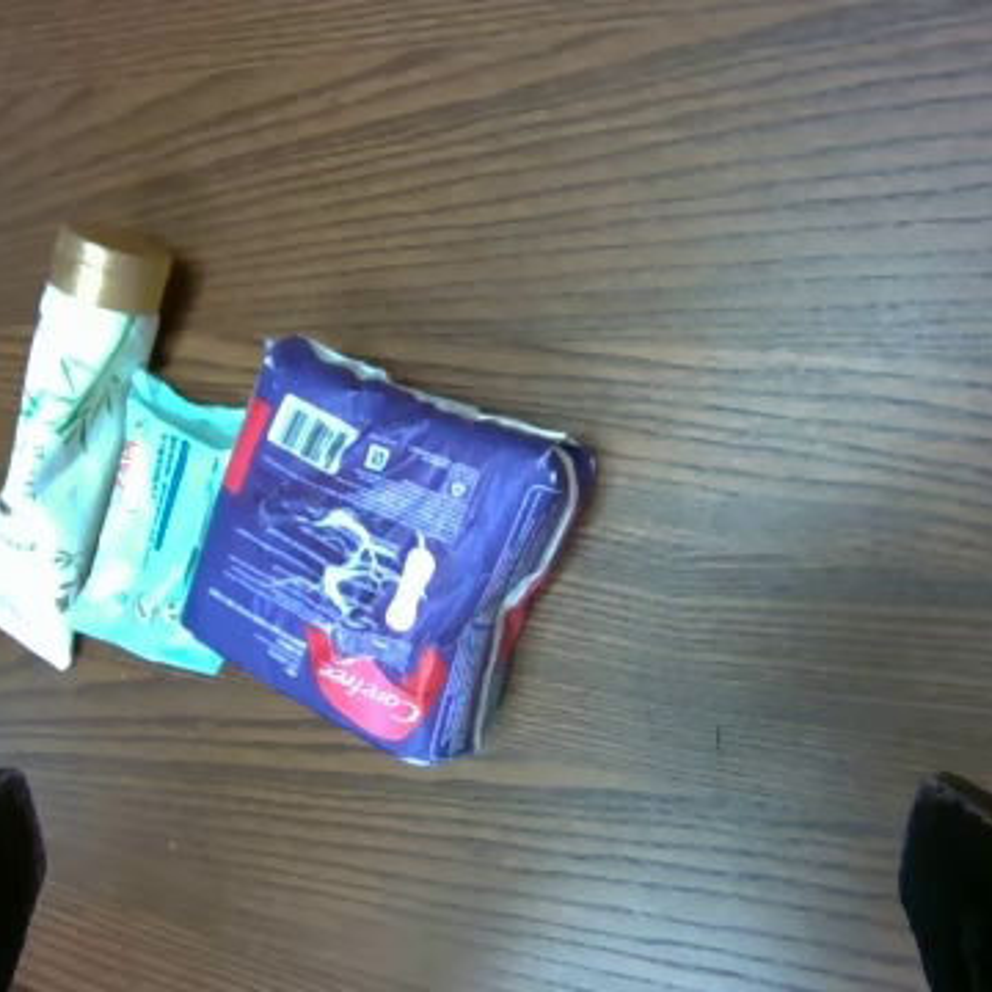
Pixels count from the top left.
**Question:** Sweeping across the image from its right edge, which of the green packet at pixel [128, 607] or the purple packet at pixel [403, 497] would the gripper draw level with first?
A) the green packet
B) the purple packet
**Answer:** B)

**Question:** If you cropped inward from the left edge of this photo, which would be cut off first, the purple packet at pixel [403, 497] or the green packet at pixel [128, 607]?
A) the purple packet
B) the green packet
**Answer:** B)

